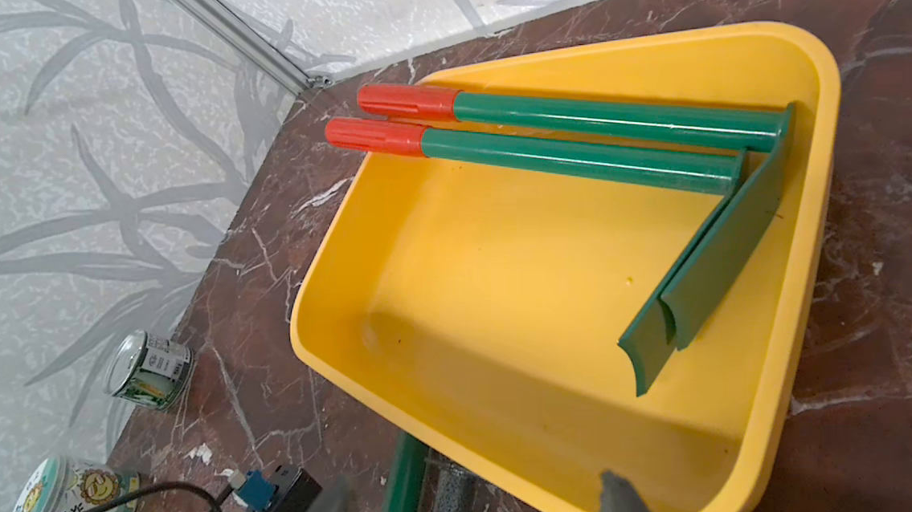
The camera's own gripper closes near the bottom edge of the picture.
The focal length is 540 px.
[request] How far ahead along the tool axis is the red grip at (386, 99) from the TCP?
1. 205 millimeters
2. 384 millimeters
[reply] 2. 384 millimeters
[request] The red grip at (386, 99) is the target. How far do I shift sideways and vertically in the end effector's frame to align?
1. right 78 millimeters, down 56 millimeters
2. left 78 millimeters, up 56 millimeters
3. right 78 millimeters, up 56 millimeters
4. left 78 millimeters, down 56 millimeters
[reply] 4. left 78 millimeters, down 56 millimeters
